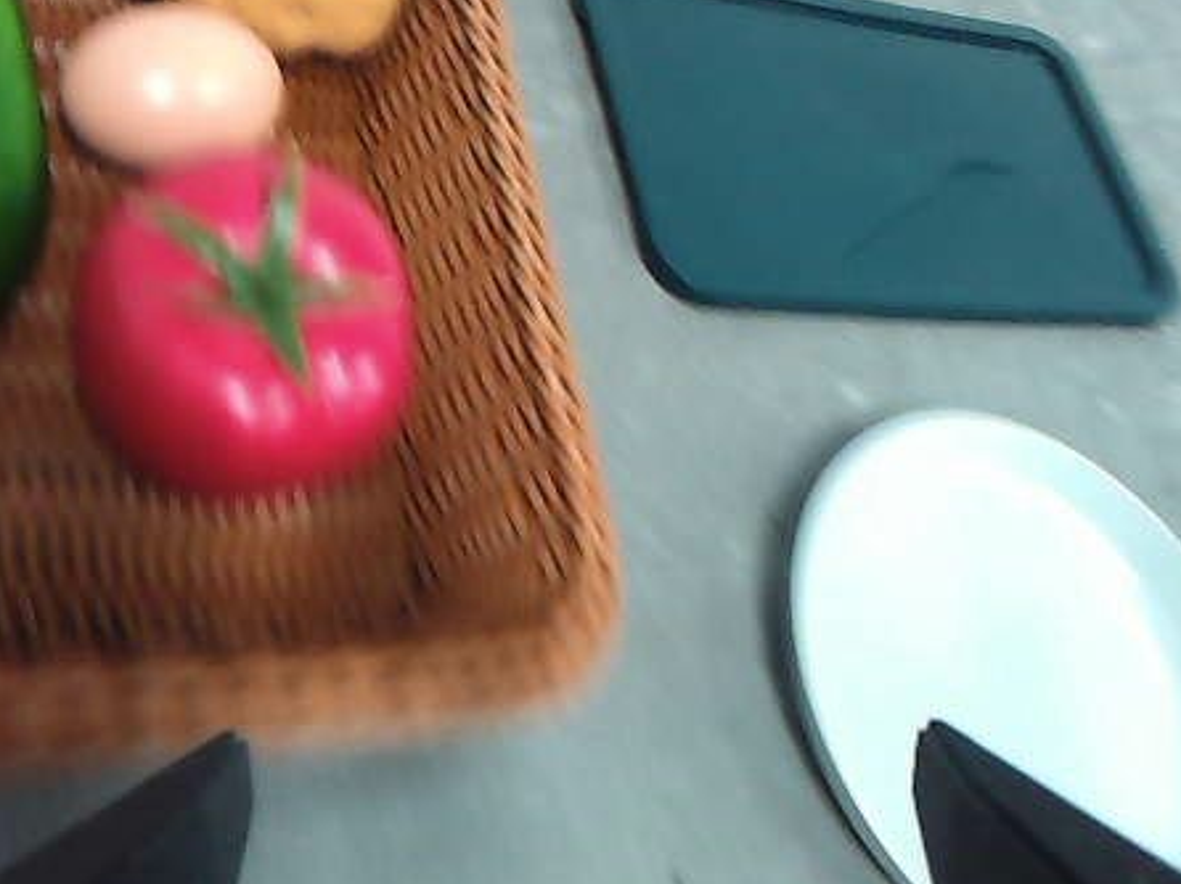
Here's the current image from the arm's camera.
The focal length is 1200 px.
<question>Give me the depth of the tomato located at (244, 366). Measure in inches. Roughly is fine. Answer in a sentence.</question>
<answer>The tomato located at (244, 366) appears at a camera distance of 11 in.</answer>
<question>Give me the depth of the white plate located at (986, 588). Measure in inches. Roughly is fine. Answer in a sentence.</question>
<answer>The white plate located at (986, 588) appears at a camera distance of 16 in.</answer>
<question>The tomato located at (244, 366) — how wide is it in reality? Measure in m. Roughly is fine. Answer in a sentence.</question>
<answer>To grasp the tomato located at (244, 366), the gripper must open about 0.08 m.</answer>
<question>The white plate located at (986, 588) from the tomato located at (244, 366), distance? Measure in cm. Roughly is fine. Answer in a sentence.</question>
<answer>The segment joining the white plate located at (986, 588) and the tomato located at (244, 366) has a length of 27 cm.</answer>
